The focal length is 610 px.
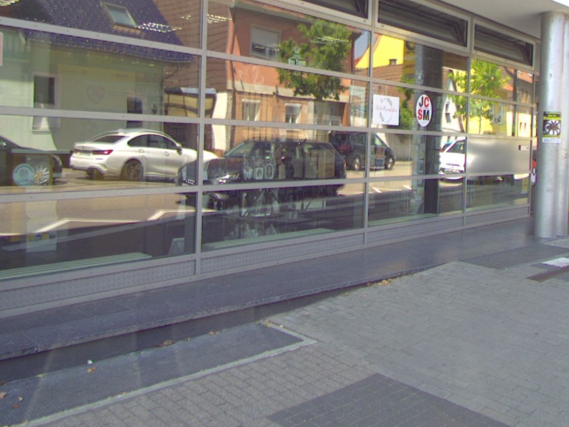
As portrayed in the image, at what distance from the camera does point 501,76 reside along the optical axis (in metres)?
14.6

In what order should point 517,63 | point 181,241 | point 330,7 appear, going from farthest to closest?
point 517,63 > point 181,241 > point 330,7

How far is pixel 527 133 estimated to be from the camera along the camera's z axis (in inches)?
419

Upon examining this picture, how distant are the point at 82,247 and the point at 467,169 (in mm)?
5396

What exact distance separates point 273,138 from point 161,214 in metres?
1.56

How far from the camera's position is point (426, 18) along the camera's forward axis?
324 inches

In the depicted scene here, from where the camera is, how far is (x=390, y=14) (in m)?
7.77

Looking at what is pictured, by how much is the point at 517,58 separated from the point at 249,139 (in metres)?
6.02

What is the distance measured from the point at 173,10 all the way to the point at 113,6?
30.8 inches

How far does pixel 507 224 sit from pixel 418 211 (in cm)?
153

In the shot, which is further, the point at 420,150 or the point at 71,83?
the point at 71,83

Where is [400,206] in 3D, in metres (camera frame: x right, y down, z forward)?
(1.66, -0.11, 8.89)

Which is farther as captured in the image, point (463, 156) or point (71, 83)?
point (71, 83)

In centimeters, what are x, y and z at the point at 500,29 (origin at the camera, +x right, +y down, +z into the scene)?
(338, -278, 943)

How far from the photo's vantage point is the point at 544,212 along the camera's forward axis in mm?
8573

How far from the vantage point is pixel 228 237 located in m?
7.19

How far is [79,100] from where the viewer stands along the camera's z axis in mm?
10669

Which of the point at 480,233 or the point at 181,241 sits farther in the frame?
the point at 480,233

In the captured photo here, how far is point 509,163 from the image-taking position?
394 inches

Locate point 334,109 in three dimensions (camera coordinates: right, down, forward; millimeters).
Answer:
(590, -1205, 7233)

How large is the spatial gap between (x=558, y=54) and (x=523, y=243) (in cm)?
258

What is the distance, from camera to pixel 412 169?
871 centimetres

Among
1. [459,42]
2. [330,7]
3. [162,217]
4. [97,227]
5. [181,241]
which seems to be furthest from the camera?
[97,227]
